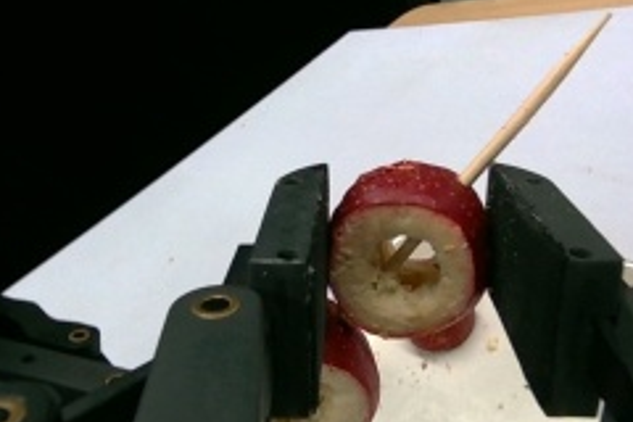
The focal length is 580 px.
the fruit at x=407, y=201, width
(Unit: centimetres)

Around 2.2 centimetres

Estimate the camera's range to the fruit at x=407, y=201. (Unit: centimetres)

Around 8.4 centimetres

